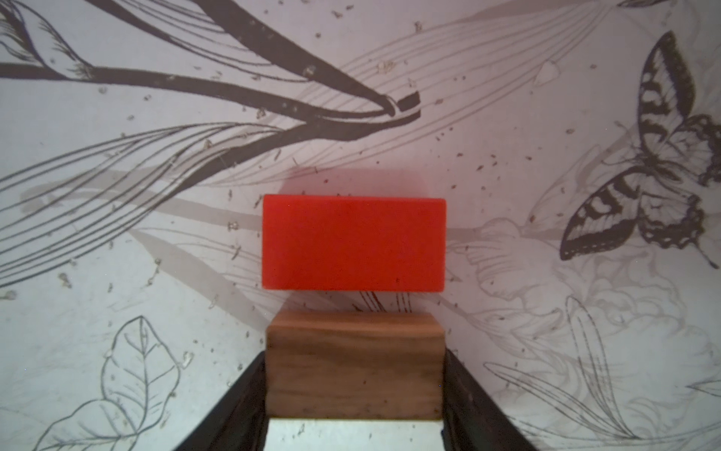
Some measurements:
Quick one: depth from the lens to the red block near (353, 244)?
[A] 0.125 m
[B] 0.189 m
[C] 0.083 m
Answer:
[C]
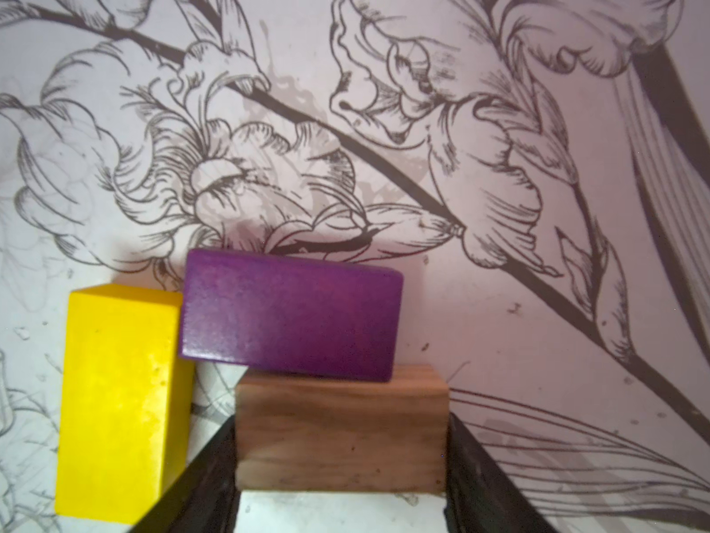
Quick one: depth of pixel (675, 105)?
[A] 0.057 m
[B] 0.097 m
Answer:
[B]
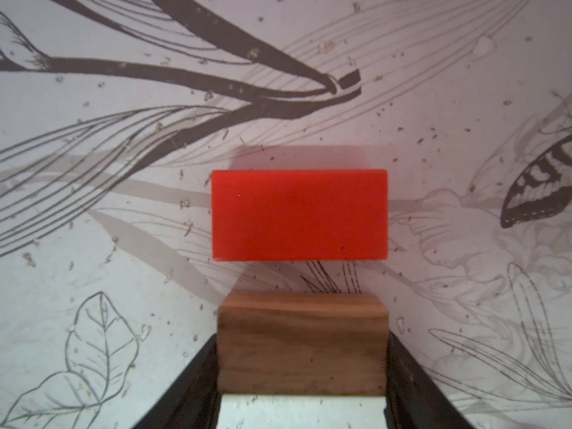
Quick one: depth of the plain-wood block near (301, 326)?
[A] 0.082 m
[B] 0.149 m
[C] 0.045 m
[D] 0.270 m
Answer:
[A]
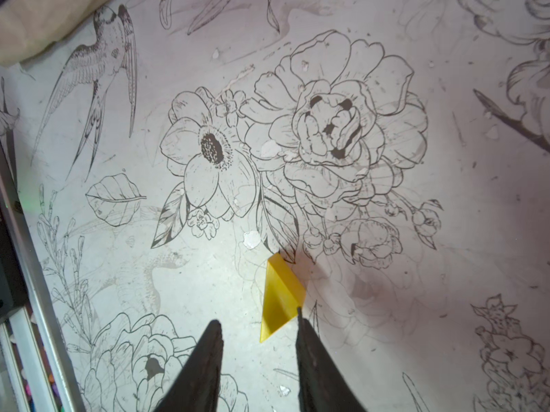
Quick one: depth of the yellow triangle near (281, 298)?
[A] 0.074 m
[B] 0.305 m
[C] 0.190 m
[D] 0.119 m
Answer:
[D]
